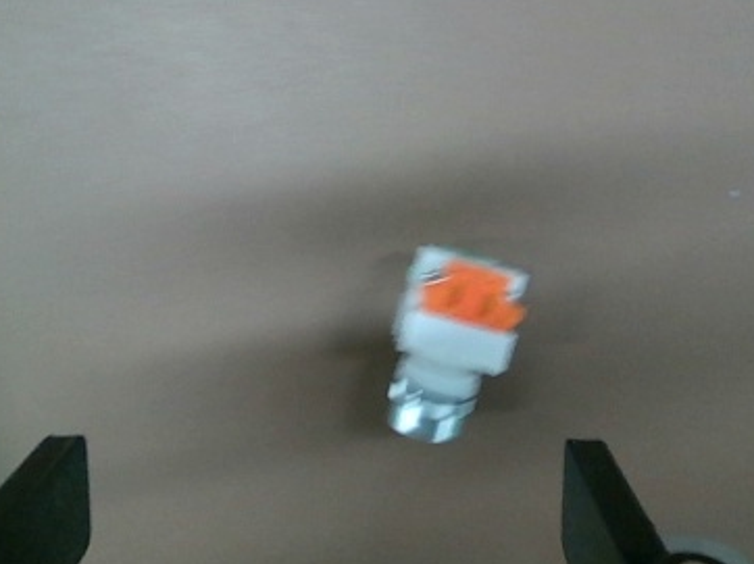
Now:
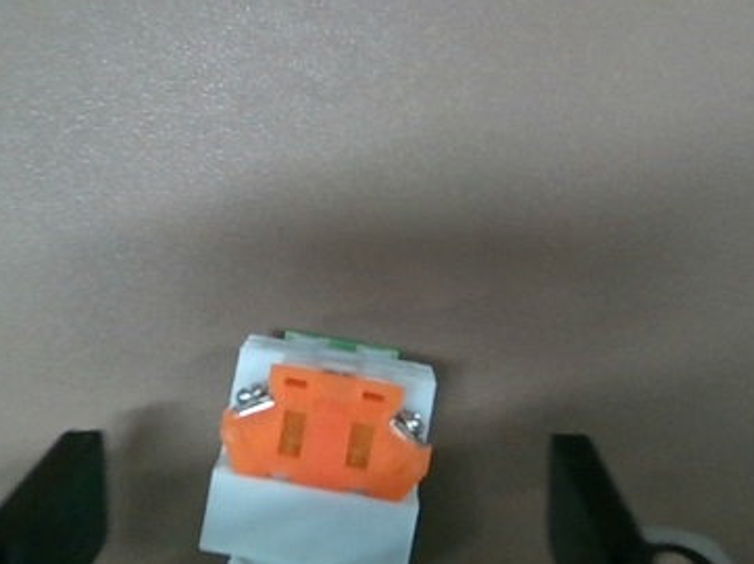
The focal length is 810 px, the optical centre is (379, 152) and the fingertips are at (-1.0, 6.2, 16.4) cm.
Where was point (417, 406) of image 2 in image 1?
[517, 288]
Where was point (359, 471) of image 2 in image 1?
[486, 316]
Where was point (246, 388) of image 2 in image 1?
[429, 271]
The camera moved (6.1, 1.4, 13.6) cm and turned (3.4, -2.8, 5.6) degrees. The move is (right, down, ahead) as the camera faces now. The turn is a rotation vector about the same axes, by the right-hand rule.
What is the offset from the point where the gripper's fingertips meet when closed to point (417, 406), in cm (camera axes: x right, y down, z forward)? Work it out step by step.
Same point in image 1: (517, 288)
Lens distortion: small
Without the rotation = (517, 288) rotated by (-3.4, 2.8, -5.6) degrees = (575, 323)
Shift in x = 575 − 417 = 158 px
Pixels from centre = 575 − 379 = 196 px
Depth = (focal length × move right − pixels from centre × move ahead) ÷ shift = (810 × 6.1 − 196 × 13.6) ÷ 158 = (4941 − 2665.6) ÷ 158 = 2275.4 ÷ 158 = 14.4 cm
Right of the camera = (x − centre x) × depth ÷ focal length = (417 − 379) × 14.4 ÷ 810 = 0.7 cm
Down from the camera = (y − centre y) × depth ÷ focal length = (406 − 152) × 14.4 ÷ 810 = 4.5 cm
From the fingertips = (right, down, depth) − fingertips = (0.7, 4.5, 14.4) − (-1.0, 6.2, 16.4) = (1.7, -1.7, -2.0) cm
Between the fingers? no
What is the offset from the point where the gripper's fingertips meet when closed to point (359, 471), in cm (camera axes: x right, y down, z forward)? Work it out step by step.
Same point in image 1: (486, 316)
Lens distortion: small
Without the rotation = (486, 316) rotated by (-3.4, 2.8, -5.6) degrees = (547, 355)
Shift in x = 547 − 359 = 188 px
Pixels from centre = 547 − 379 = 168 px
Depth = (focal length × move right − pixels from centre × move ahead) ÷ shift = (810 × 6.1 − 168 × 13.6) ÷ 188 = (4941 − 2284.8) ÷ 188 = 2656.2 ÷ 188 = 14.1 cm
Right of the camera = (x − centre x) × depth ÷ focal length = (359 − 379) × 14.1 ÷ 810 = -0.3 cm
Down from the camera = (y − centre y) × depth ÷ focal length = (471 − 152) × 14.1 ÷ 810 = 5.6 cm
From the fingertips = (right, down, depth) − fingertips = (-0.3, 5.6, 14.1) − (-1.0, 6.2, 16.4) = (0.7, -0.6, -2.3) cm
Between the fingers? yes
